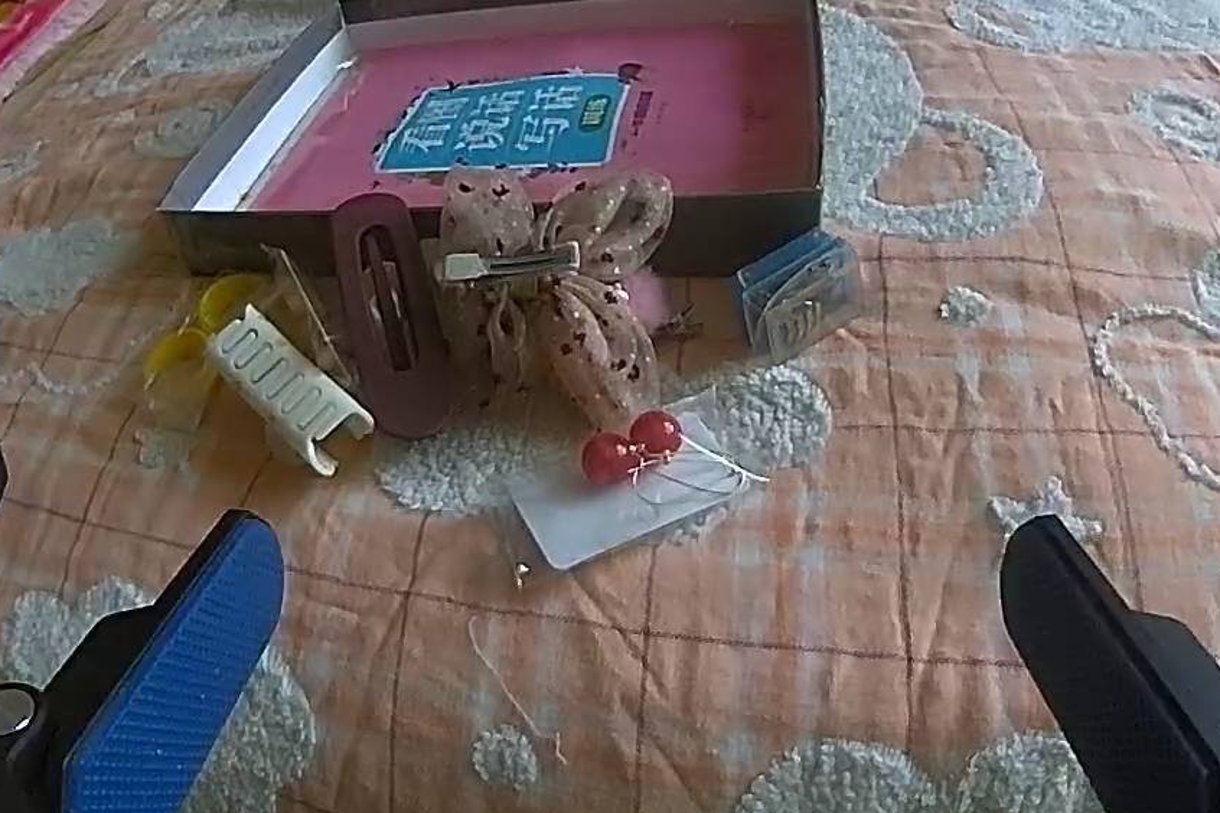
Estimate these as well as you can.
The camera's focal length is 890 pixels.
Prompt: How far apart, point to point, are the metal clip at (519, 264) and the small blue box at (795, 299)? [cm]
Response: Around 9.5 centimetres.

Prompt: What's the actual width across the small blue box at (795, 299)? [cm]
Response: Around 4.8 centimetres.

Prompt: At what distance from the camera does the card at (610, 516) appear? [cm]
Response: Around 26.8 centimetres.

